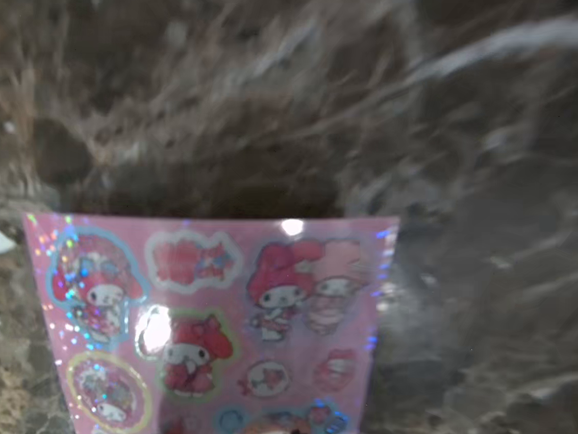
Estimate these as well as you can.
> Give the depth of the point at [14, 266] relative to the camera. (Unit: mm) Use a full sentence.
In this image, the depth of the point at [14, 266] is roughly 83 millimeters.
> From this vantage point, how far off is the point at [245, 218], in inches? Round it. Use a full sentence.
Looking through the camera, the point at [245, 218] is about 3 inches away.
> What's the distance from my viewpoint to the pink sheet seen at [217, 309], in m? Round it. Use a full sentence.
Measured from the camera, the pink sheet seen at [217, 309] is 0.09 meters away.
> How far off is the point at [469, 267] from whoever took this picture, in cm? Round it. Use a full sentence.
Seen from the camera, the point at [469, 267] lies at a depth of 10 centimeters.
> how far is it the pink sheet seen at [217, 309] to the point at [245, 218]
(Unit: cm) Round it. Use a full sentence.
In the real scene, the pink sheet seen at [217, 309] and the point at [245, 218] are separated by 2 centimeters, point to point.
